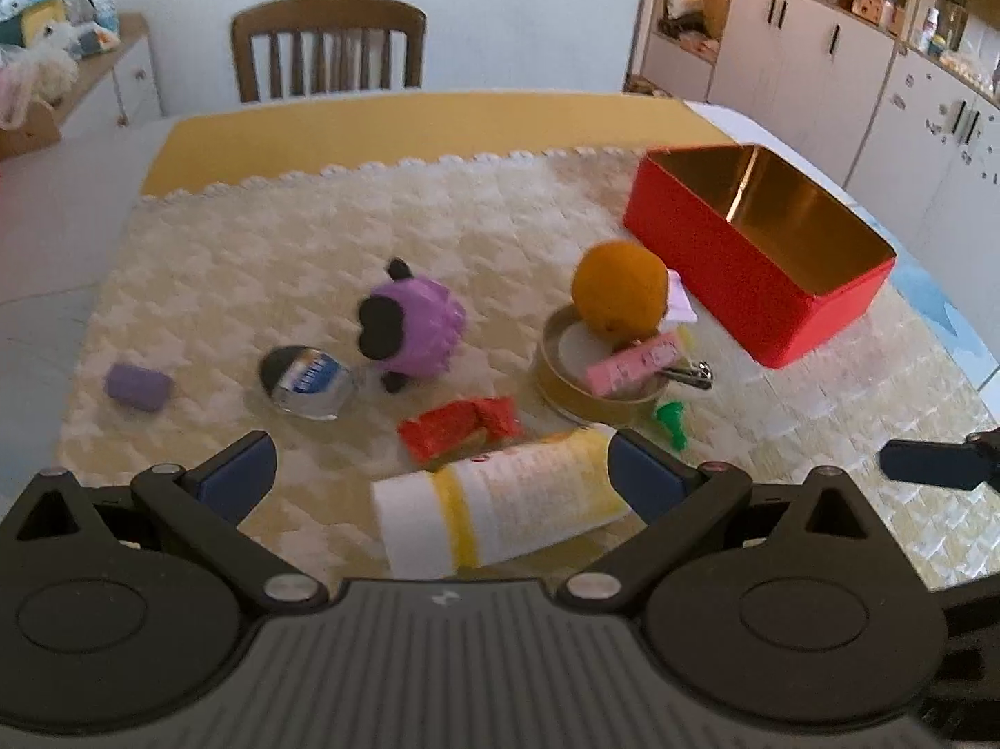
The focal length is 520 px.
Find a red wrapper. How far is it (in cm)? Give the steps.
Position in the image: (458, 425)
Opposite edges: (404, 445), (515, 409)
Size in pixels = sqrt((515 - 404)**2 + (445 - 409)**2) = 117 px
Physical size ~ 5.6 cm
Distance = focal length * physical size / size in pixels = 520 * 5.6 / 117 = 24.9 cm
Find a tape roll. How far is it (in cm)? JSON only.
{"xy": [586, 377], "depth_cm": 24.8}
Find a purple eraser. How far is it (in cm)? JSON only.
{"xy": [138, 387], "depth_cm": 24.2}
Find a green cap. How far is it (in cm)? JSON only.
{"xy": [672, 422], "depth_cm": 25.2}
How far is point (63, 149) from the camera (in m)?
0.48
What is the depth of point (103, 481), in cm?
21.1
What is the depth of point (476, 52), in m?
1.21
